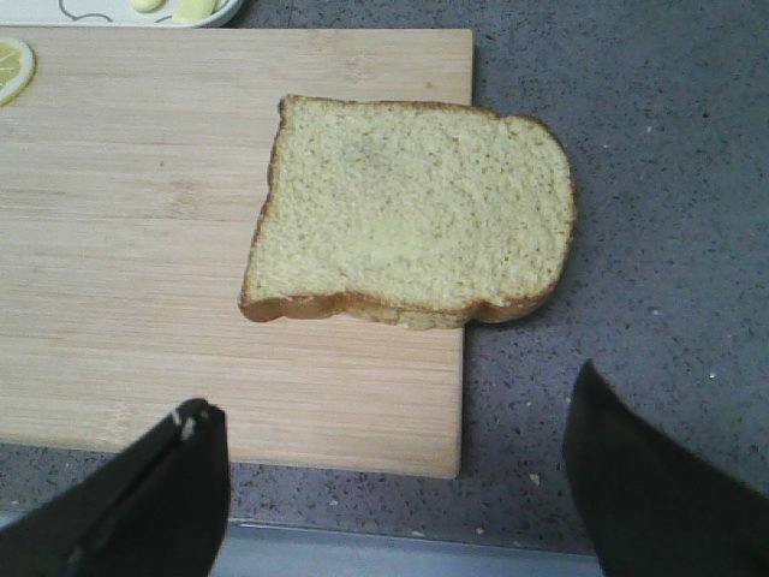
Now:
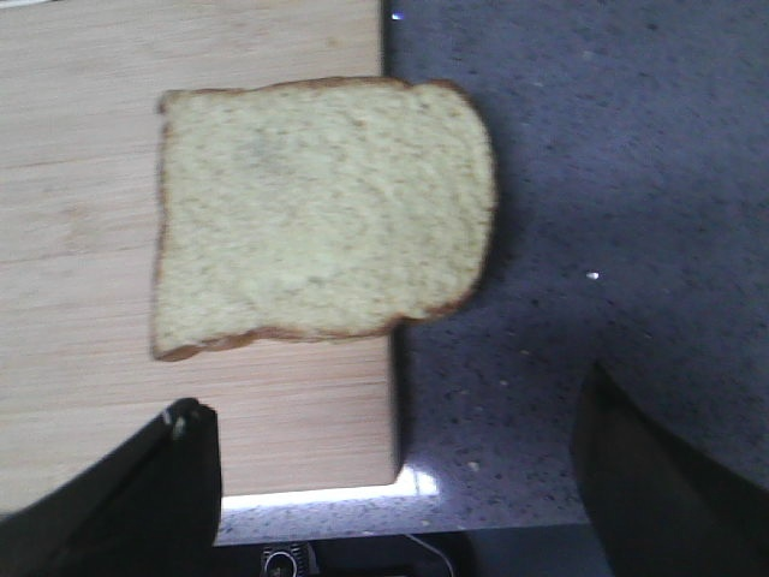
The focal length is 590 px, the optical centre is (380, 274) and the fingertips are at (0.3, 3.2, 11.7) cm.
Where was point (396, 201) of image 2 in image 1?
[483, 204]
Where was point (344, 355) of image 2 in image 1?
[419, 340]
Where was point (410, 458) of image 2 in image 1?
[469, 461]
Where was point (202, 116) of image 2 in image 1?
[316, 117]
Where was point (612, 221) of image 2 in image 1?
[674, 267]
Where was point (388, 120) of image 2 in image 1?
[480, 140]
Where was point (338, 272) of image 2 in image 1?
[426, 255]
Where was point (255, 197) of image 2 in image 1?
[356, 184]
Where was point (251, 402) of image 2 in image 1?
[321, 370]
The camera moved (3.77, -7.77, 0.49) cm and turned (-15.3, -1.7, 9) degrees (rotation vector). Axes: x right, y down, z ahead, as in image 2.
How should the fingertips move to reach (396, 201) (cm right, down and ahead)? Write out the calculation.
In image 1: (483, 204)
Lens distortion: small
Corrected for the turn = (483, 204) rotated by (15.3, 1.7, -9) degrees = (483, 16)
Parallax in y = 16 − 201 = -185 px
Pixels from centre = 16 − 274 = -258 px
Depth = (focal length × move down − pixels from centre × move ahead) ÷ parallax = (590 × (-7.77) − (-258) × 0.49) ÷ (-185) = (-4584.3 − (-126.42)) ÷ (-185) = -4457.88 ÷ (-185) = 24.1 cm
Right of the camera = (x − centre x) × depth ÷ focal length = (396 − 380) × 24.1 ÷ 590 = 0.7 cm
Down from the camera = (y − centre y) × depth ÷ focal length = (201 − 274) × 24.1 ÷ 590 = -3.0 cm
Offset = (right, down, depth) − fingertips = (0.7, -3.0, 24.1) − (0.3, 3.2, 11.7) = (0.4, -6.2, 12.4) cm
Would closing now pinch that exact spot? no
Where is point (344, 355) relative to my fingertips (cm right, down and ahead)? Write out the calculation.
In image 1: (419, 340)
Lens distortion: small
Corrected for the turn = (419, 340) rotated by (15.3, 1.7, -9) degrees = (434, 174)
Parallax in y = 174 − 355 = -181 px
Pixels from centre = 174 − 274 = -100 px
Depth = (focal length × move down − pixels from centre × move ahead) ÷ parallax = (590 × (-7.77) − (-100) × 0.49) ÷ (-181) = (-4584.3 − (-49)) ÷ (-181) = -4535.3 ÷ (-181) = 25.1 cm
Right of the camera = (x − centre x) × depth ÷ focal length = (344 − 380) × 25.1 ÷ 590 = -1.5 cm
Down from the camera = (y − centre y) × depth ÷ focal length = (355 − 274) × 25.1 ÷ 590 = 3.4 cm
Offset = (right, down, depth) − fingertips = (-1.5, 3.4, 25.1) − (0.3, 3.2, 11.7) = (-1.8, 0.2, 13.4) cm
Would closing now pinch that exact spot? no
